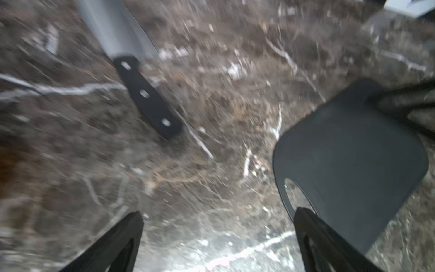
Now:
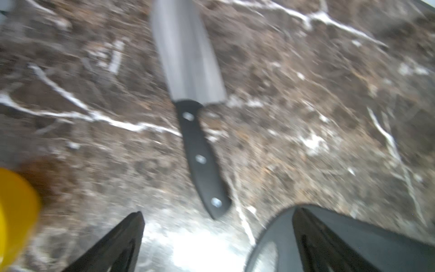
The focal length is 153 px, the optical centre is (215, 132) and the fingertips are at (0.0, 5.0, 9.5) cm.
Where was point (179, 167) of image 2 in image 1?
[131, 113]
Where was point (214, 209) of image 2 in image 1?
[166, 131]
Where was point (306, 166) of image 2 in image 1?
[234, 87]
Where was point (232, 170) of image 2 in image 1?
[178, 104]
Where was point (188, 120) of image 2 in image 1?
[127, 70]
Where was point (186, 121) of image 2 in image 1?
[126, 70]
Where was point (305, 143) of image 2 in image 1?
[229, 72]
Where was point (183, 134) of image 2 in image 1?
[127, 86]
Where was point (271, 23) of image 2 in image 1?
out of view
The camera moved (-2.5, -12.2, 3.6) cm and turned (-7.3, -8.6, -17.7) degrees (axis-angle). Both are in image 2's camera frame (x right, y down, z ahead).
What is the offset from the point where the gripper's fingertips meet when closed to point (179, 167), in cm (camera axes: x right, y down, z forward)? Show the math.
Same point in image 1: (131, 113)
Lens distortion: small
Corrected for the turn = (131, 113) rotated by (7.3, 8.6, 17.7) degrees = (168, 74)
Disparity in y = 74 - 167 = -93 px
Pixels from centre = 74 - 132 = -58 px
Depth = (focal length × move down - pixels from centre × move ahead) / disparity = (153 × (-12.2) - (-58) × 3.6) / (-93) = (-1866.6 - (-208.8)) / (-93) = -1657.8 / (-93) = 17.8 cm
Right of the camera ≈ -4.2 cm
Down from the camera ≈ 3.8 cm
From the fingertips = (right, down, depth) - fingertips = (-4.2, 3.8, 17.8) - (0.0, 5.0, 9.5) = (-4.2, -1.2, 8.3) cm
Would the fingertips close on that exact spot? no
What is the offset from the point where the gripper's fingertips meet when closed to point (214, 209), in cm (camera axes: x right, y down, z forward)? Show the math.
Same point in image 1: (166, 131)
Lens distortion: small
Corrected for the turn = (166, 131) rotated by (7.3, 8.6, 17.7) degrees = (195, 101)
Disparity in y = 101 - 209 = -108 px
Pixels from centre = 101 - 132 = -31 px
Depth = (focal length × move down - pixels from centre × move ahead) / disparity = (153 × (-12.2) - (-31) × 3.6) / (-108) = (-1866.6 - (-111.6)) / (-108) = -1755 / (-108) = 16.2 cm
Right of the camera ≈ 0.0 cm
Down from the camera ≈ 7.7 cm
From the fingertips = (right, down, depth) - fingertips = (0.0, 7.7, 16.2) - (0.0, 5.0, 9.5) = (0.0, 2.7, 6.7) cm
Would the fingertips close on that exact spot? no
